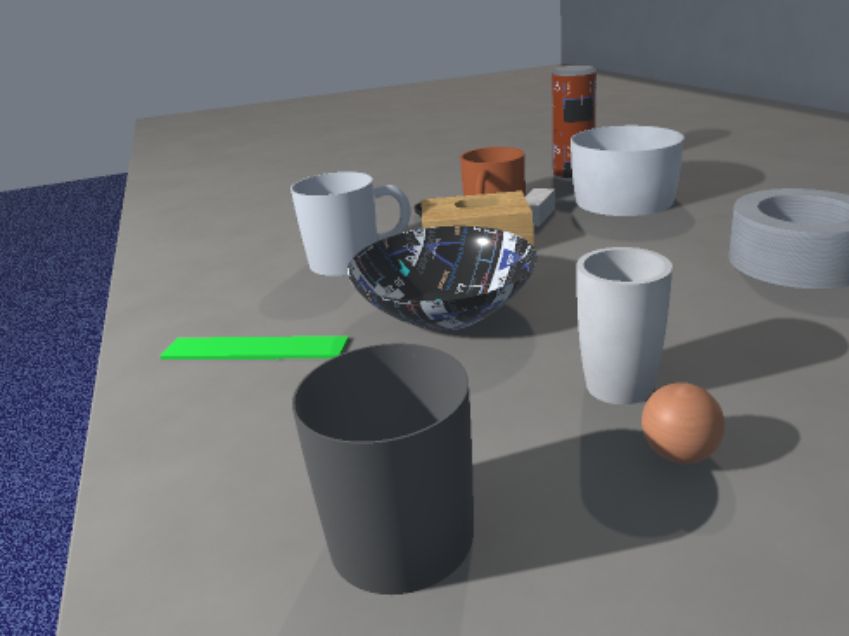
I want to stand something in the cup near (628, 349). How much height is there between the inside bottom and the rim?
About 8 cm.
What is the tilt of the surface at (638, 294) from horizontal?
About 90°.
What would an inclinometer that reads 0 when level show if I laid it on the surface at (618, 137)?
About 88°.
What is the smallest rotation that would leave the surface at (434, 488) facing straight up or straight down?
About 88°.
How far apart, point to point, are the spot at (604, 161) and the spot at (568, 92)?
About 14 cm.
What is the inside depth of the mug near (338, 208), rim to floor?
About 7 cm.
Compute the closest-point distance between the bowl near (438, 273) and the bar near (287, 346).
About 3 cm.
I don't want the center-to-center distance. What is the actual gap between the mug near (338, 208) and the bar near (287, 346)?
About 12 cm.
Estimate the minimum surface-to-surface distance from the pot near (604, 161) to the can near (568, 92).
About 3 cm.
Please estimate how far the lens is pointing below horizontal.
About 27°.
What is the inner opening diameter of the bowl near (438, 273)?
About 15 cm.
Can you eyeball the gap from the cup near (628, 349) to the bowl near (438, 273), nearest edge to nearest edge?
About 6 cm.
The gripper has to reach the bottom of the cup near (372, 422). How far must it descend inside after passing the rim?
About 8 cm.
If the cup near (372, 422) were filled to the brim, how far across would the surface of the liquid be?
About 8 cm.
